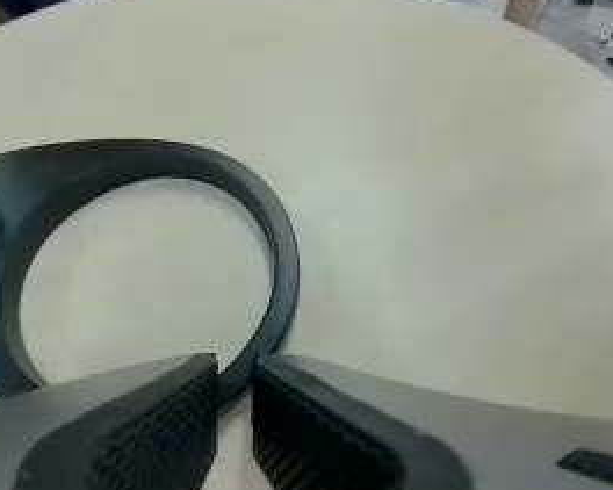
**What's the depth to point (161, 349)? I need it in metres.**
0.122 metres

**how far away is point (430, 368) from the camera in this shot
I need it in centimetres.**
13.0 centimetres

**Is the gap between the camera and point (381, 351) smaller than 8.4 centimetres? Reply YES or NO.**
NO

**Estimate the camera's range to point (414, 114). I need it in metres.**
0.211 metres

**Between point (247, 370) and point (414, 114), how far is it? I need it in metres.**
0.176 metres

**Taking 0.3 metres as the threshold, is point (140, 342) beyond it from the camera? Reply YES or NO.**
NO

